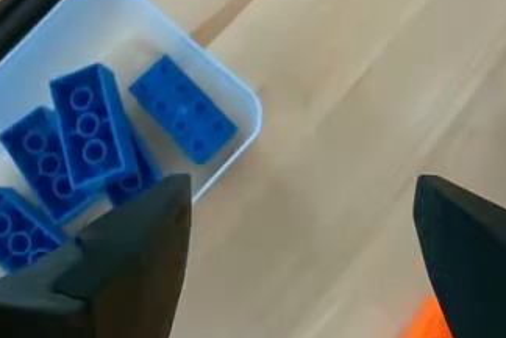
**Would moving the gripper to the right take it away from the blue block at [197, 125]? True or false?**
True

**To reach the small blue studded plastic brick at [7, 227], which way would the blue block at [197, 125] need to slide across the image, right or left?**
left

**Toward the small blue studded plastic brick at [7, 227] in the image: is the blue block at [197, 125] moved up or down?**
down

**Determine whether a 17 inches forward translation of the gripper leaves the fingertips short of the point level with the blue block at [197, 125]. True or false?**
False

